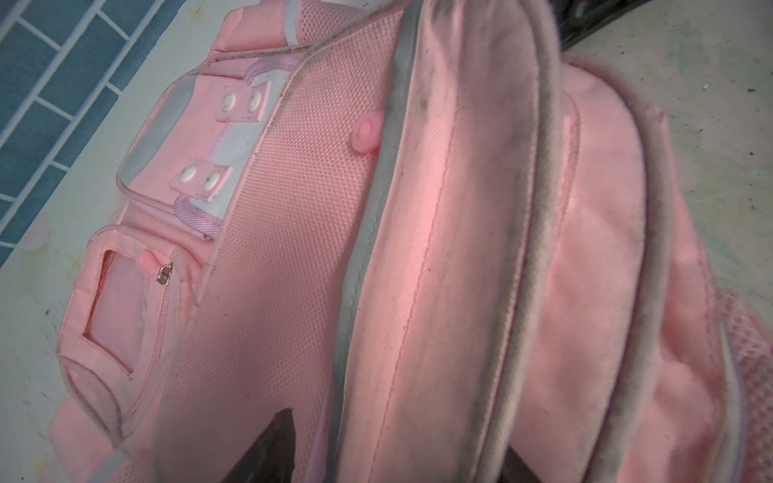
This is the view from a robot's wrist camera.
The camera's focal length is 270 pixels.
how far is the hand from the grubby grey zip strip at pixel 409,25 at the finger tips
Answer in centimeters.
Answer:
around 13.0 centimeters
how much sideways and how much vertical for the gripper to target the bag at pixel 401,248
Answer in centimeters.
Answer:
right: 0.9 centimeters; up: 5.4 centimeters
Estimate the camera's range to the bag at pixel 401,248. Answer in centimeters.
Answer:
around 8.3 centimeters
